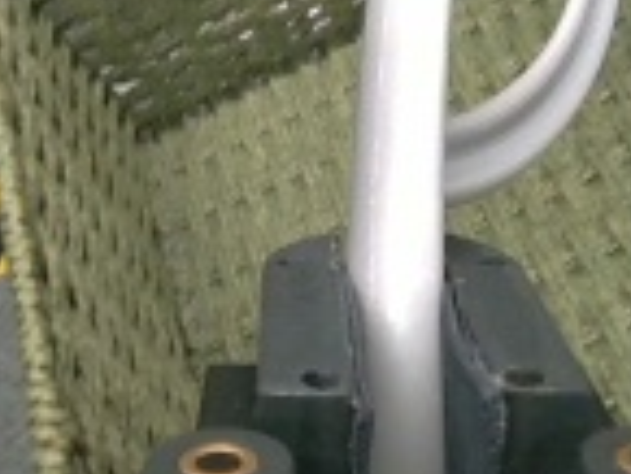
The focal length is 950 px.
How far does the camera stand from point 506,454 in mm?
79

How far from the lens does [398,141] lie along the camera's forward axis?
0.099 m

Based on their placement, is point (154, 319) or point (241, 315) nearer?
point (154, 319)

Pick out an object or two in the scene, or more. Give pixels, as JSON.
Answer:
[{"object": "grey hanger", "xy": [406, 150]}]

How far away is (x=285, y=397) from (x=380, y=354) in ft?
0.057

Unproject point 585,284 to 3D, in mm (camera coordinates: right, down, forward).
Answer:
(82, 15, 291)

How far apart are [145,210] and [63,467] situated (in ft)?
0.552

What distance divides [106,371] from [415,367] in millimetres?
147

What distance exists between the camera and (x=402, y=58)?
0.338ft

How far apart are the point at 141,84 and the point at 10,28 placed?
3.05 inches

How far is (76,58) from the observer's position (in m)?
0.342

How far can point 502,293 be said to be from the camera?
0.095 meters

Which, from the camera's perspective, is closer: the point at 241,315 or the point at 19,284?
the point at 19,284

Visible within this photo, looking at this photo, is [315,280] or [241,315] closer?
[315,280]

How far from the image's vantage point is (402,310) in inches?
3.70

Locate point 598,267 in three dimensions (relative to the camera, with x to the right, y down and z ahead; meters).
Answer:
(0.086, 0.010, 0.292)

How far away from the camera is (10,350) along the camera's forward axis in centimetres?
110.5

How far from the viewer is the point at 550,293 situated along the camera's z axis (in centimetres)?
29.3
